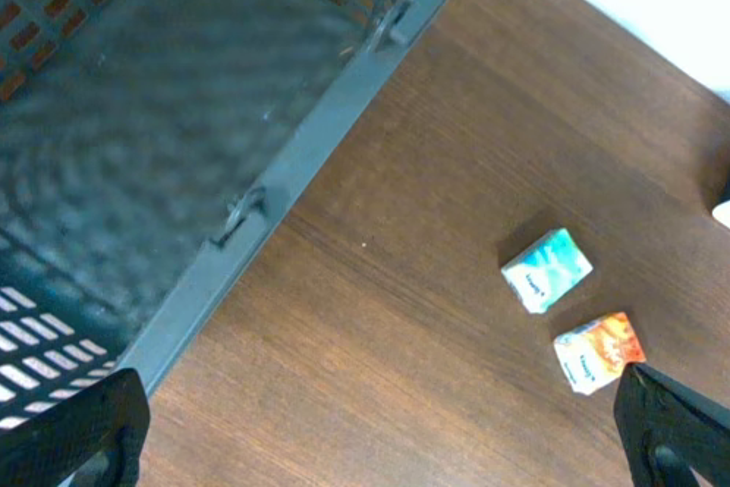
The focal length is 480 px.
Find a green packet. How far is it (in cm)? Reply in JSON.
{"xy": [551, 266], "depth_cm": 46.1}
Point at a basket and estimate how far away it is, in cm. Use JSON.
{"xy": [118, 165], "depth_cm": 41.1}
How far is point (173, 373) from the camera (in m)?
0.414
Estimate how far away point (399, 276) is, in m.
0.464
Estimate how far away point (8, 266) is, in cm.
38.5
